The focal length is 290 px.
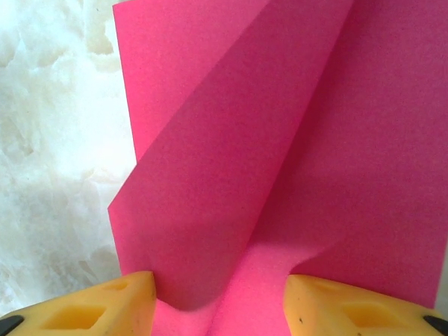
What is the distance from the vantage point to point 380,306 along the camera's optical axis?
0.068 metres

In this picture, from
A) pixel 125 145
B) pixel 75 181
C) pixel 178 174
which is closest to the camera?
pixel 178 174

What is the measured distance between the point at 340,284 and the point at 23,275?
0.751 feet

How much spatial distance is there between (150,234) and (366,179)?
0.068 m

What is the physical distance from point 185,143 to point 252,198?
2.6 centimetres

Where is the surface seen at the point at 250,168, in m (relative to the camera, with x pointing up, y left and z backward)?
(0.000, -0.007, -0.082)

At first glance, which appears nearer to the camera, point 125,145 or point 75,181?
point 125,145

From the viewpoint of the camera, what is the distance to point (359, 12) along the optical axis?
0.204 ft

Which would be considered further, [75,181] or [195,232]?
[75,181]

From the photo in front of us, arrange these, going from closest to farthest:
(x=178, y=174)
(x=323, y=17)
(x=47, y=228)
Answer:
(x=323, y=17)
(x=178, y=174)
(x=47, y=228)

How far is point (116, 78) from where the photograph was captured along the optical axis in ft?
0.346

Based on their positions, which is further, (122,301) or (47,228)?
(47,228)

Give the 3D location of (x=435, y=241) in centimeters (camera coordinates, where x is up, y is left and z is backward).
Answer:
(-1.7, -4.8, -6.6)

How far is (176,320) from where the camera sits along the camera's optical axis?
0.104 m

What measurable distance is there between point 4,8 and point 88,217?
100 mm

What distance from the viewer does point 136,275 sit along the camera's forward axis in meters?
0.085

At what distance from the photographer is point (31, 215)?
176mm

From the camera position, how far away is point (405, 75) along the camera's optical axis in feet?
0.199

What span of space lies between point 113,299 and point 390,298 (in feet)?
0.222

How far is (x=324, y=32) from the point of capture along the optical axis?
0.216 ft

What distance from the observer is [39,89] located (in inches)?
5.26

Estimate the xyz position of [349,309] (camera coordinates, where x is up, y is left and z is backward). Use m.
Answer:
(-0.034, -0.030, -0.069)
